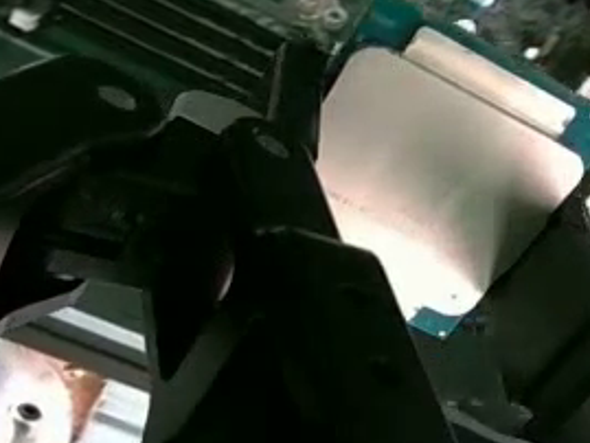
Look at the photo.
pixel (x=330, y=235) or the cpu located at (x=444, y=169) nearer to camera pixel (x=330, y=235)
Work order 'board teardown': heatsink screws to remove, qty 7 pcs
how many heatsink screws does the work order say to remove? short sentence The work order says to remove 7 pcs.
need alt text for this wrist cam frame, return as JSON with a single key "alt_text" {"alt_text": "Close-up of a black gripper beside a shiny silver metal plate on a circuit board"}
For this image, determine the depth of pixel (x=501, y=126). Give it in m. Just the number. 0.141
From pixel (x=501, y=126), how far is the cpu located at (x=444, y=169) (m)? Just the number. 0.012
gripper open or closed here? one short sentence I can't tell for sure, since the black jaws are dark and overlap in this view.
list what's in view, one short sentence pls A black gripper, a silver metal plate with rounded corners, a green circuit board and some dark slots are in view.
